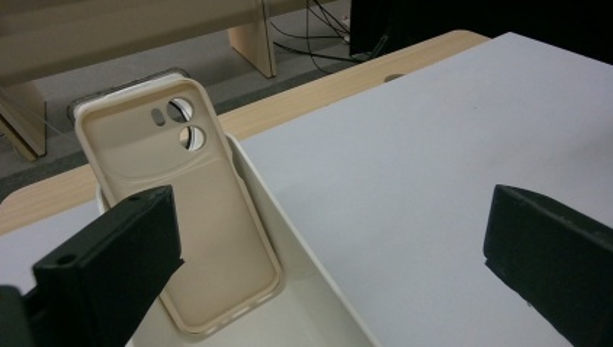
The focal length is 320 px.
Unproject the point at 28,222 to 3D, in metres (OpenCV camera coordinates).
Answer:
(-0.303, 0.054, 0.341)

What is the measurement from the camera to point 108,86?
1.877 meters

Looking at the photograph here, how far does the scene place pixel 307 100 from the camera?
48.0 centimetres

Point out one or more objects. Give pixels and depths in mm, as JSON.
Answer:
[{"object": "beige phone case", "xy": [189, 209], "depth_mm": 222}]

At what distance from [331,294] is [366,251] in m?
0.123

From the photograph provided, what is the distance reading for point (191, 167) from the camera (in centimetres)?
22.2

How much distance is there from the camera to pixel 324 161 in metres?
0.353

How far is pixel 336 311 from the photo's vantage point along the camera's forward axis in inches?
6.49

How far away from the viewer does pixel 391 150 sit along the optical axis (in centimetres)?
36.1

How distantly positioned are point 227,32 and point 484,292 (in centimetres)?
246.5

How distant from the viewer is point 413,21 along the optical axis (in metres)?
1.385

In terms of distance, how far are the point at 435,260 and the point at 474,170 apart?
0.409 feet

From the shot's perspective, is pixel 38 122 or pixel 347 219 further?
pixel 38 122

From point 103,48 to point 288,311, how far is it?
153.2 centimetres

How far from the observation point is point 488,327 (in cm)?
22.5

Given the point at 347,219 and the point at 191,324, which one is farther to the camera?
the point at 347,219

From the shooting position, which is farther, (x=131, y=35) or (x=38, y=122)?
(x=38, y=122)

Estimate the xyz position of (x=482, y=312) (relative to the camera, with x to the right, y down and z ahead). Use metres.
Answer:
(0.131, 0.103, 0.232)
